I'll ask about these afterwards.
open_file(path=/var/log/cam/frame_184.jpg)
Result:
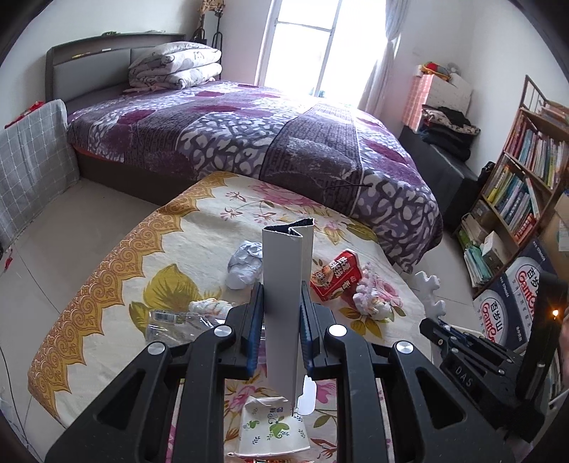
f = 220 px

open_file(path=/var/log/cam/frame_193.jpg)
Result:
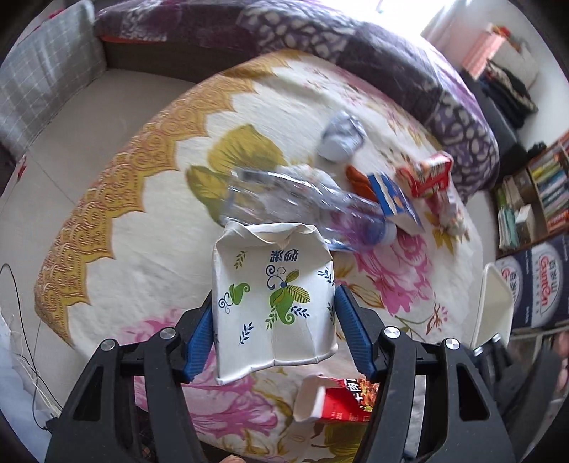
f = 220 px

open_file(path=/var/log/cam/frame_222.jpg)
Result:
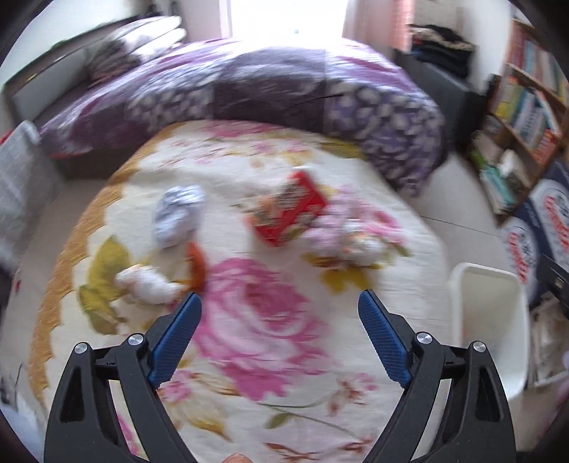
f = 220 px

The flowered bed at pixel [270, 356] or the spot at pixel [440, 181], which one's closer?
The flowered bed at pixel [270, 356].
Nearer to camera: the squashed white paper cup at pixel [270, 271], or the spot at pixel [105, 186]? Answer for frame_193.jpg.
The squashed white paper cup at pixel [270, 271].
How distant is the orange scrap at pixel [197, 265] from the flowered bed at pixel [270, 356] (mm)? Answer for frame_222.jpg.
121 mm.
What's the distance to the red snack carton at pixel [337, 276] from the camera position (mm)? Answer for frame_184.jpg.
328 mm.
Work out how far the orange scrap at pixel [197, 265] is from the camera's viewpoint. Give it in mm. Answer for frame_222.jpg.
223 mm.
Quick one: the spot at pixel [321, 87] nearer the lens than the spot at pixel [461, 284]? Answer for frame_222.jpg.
No.
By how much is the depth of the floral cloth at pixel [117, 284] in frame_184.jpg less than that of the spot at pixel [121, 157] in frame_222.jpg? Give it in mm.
297 mm.
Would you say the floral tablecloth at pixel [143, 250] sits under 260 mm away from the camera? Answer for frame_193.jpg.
Yes.
